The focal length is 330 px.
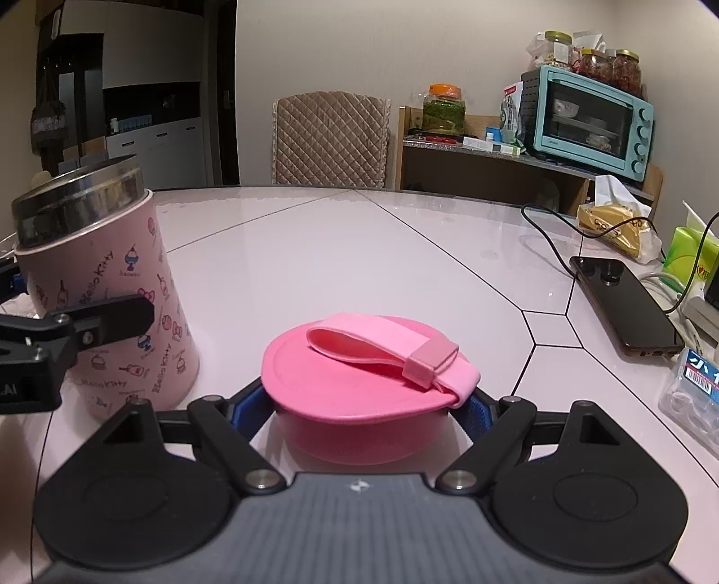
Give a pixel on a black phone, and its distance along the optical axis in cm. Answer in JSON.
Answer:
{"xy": [625, 310], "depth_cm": 22.7}

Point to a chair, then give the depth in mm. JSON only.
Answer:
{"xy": [328, 139], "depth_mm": 1077}

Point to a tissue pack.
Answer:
(690, 249)

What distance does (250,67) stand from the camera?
1.08 meters

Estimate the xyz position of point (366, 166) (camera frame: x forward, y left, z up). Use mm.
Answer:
(1104, -19, 476)

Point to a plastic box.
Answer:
(692, 395)

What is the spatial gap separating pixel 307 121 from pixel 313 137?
0.224 feet

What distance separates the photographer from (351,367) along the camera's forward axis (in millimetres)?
131

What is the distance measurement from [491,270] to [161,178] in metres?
2.71

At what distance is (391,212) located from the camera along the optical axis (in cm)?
44.5

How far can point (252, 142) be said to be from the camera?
127.0 cm

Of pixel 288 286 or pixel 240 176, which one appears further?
pixel 240 176

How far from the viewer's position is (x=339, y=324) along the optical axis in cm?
14.2

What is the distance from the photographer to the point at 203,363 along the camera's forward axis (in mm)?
193

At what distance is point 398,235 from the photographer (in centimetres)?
37.3

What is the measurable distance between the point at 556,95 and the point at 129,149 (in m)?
2.50

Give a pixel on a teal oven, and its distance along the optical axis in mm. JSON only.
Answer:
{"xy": [589, 117], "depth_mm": 754}

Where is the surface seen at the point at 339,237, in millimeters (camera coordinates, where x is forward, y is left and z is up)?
(362, 24, 72)

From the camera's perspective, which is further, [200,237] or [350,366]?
[200,237]

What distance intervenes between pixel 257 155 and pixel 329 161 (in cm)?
41.0

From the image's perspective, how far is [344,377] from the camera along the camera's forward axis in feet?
0.41

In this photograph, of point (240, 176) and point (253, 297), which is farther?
point (240, 176)
